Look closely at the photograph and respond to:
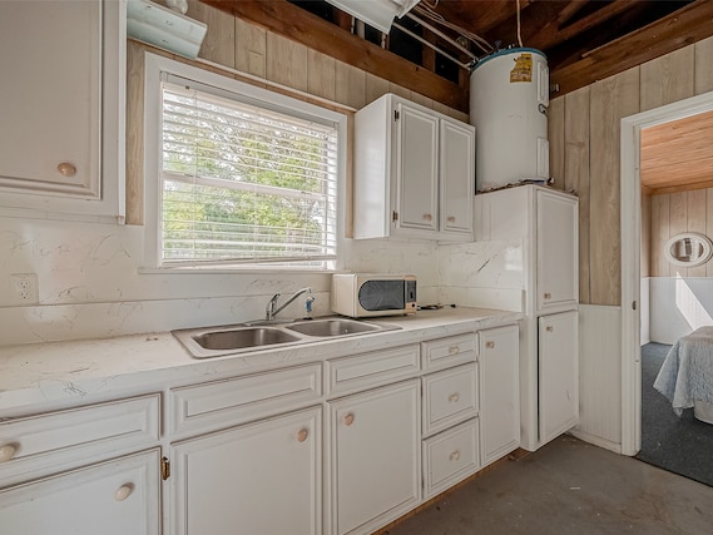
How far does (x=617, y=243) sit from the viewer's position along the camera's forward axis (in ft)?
7.86

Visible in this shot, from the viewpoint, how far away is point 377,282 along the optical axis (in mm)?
2012

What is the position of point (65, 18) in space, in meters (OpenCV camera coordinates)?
(-0.90, -0.77, 1.08)

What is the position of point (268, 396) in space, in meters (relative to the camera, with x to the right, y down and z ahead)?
(-0.31, 0.45, 1.24)

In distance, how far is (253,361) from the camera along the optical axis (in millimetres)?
1176

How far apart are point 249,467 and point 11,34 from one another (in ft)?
4.98

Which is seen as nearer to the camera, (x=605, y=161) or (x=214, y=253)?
(x=214, y=253)

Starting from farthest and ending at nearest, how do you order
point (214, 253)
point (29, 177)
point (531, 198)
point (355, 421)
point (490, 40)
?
point (490, 40) > point (531, 198) > point (214, 253) > point (355, 421) > point (29, 177)

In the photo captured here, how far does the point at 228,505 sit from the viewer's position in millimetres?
1167

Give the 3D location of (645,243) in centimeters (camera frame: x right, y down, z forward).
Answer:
(472, -39, 587)

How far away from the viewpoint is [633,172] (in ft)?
7.71

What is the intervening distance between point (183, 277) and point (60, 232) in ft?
1.60

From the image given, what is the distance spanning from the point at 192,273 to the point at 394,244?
4.36ft

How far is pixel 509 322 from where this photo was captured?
7.02 feet

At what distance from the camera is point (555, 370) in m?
2.35

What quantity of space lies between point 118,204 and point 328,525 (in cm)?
142

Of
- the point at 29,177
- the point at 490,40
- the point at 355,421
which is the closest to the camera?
the point at 29,177

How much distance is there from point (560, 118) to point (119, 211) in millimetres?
2900

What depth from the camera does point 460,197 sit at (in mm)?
2373

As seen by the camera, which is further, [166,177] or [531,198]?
[531,198]

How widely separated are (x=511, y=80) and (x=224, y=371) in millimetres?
2558

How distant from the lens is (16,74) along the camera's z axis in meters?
1.02

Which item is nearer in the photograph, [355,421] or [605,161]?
[355,421]
